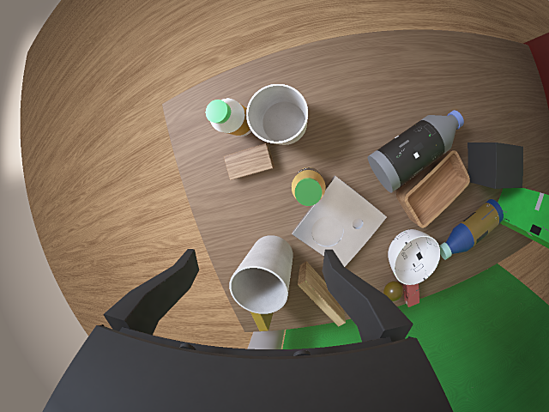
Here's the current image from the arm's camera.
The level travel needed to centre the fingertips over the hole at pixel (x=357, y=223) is 0.120 m.
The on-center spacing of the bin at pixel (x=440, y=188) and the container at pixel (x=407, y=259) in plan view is 0.126 m.
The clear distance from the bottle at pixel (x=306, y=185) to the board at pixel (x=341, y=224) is 0.008 m.
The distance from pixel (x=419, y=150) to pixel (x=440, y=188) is 0.120 m.
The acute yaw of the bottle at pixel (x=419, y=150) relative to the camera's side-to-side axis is 36 degrees.
